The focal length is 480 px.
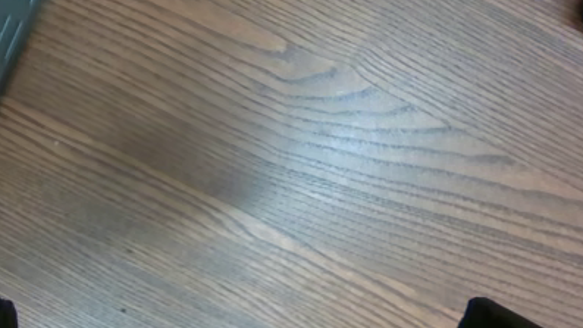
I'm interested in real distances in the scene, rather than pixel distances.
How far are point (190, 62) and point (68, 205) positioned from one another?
0.442 ft

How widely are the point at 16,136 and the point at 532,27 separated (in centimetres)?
37.8

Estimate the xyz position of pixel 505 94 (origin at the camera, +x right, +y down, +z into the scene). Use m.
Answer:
(0.153, -0.050, 0.364)

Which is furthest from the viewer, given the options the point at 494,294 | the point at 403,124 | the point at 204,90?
the point at 494,294

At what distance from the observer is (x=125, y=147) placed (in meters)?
0.328

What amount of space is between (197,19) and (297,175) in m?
0.131

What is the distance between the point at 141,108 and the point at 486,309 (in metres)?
0.282

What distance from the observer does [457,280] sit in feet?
1.225

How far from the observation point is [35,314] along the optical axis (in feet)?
1.087

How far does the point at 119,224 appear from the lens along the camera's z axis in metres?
0.333

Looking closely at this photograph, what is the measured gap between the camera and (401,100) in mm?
354

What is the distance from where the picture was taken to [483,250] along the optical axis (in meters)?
0.374

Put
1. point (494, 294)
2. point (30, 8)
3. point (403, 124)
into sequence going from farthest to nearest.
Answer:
point (494, 294)
point (403, 124)
point (30, 8)

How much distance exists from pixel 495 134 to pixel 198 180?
8.58 inches

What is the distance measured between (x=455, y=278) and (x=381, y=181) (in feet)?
0.305

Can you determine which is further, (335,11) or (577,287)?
(577,287)

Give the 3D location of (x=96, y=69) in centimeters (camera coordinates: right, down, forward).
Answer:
(-13.7, -6.6, 32.0)

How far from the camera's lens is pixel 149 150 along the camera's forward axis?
331 millimetres

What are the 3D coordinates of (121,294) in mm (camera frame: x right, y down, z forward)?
(-125, 96, 339)

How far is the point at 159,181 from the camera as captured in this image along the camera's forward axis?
0.334 metres

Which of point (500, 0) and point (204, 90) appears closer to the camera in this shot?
point (204, 90)

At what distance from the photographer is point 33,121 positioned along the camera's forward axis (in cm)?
31.7

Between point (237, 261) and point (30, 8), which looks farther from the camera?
point (237, 261)
